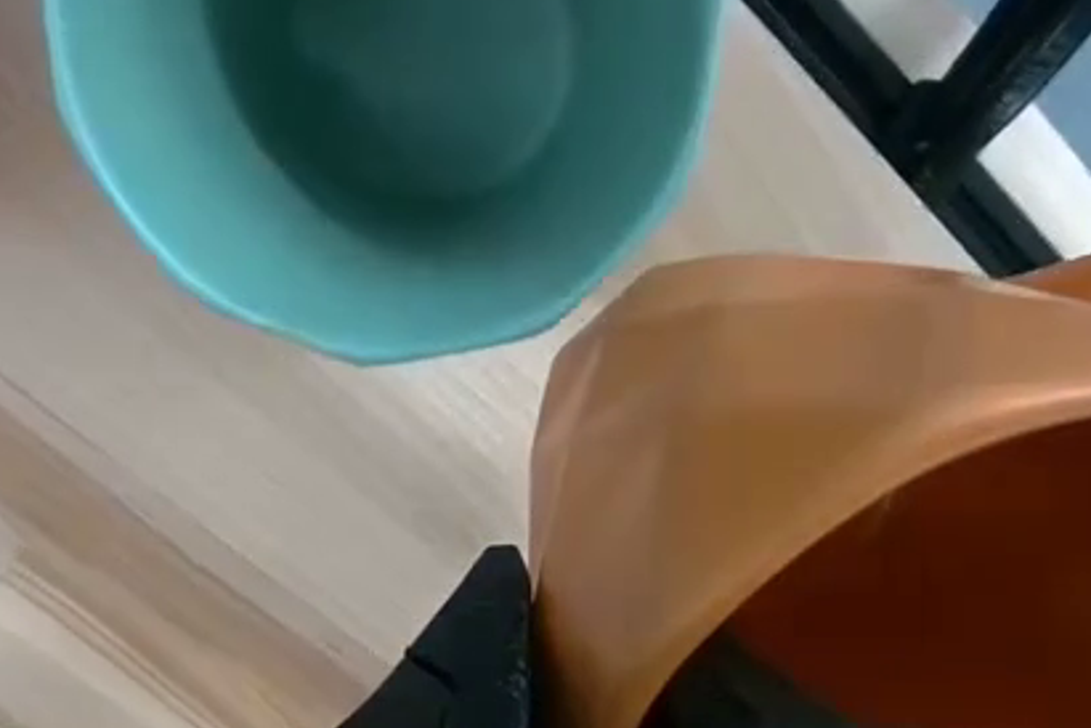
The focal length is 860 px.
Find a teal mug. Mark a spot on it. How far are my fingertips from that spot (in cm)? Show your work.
Where the fingertips would meet: pixel (553, 584), depth ≈ 10.9 cm
Teal mug: pixel (386, 134), depth ≈ 20.0 cm
Forward = object depth − fingertip depth = 20.0 − 10.9 = 9.1 cm
Right of the fingertips ≈ -3.0 cm
Down from the fingertips ≈ -8.9 cm
Straight-line distance = √(forward² + right² + down²) = √(9.1² + (-3.0)² + (-8.9)²) = 13.1 cm
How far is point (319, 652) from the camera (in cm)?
32.3
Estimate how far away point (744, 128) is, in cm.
20.4
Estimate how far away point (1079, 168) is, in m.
0.243
